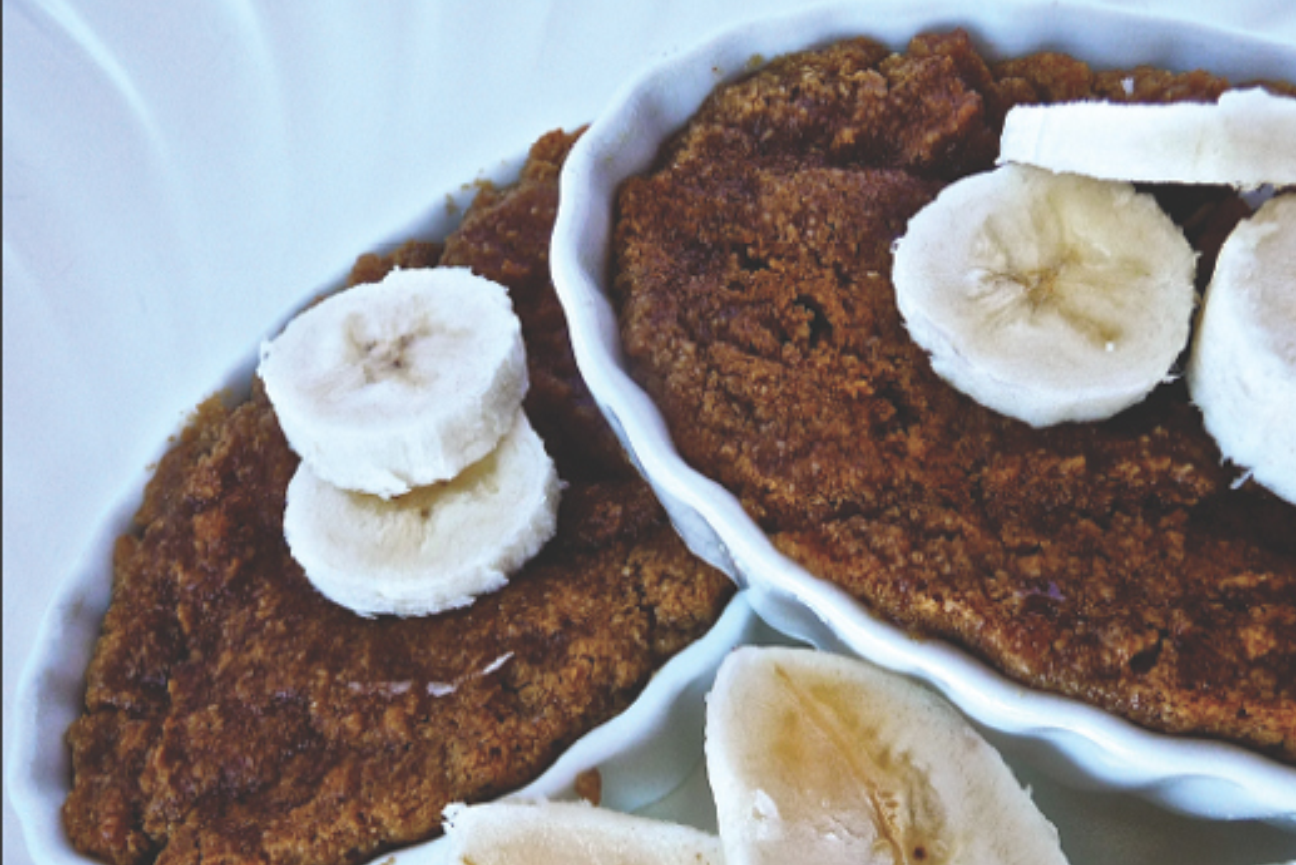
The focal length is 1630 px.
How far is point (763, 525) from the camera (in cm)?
16.8
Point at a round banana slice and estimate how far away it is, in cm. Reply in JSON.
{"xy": [1186, 141], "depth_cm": 15.3}
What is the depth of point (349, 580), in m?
0.18
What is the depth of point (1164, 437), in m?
0.17
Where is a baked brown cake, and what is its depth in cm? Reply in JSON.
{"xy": [342, 690], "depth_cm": 18.2}
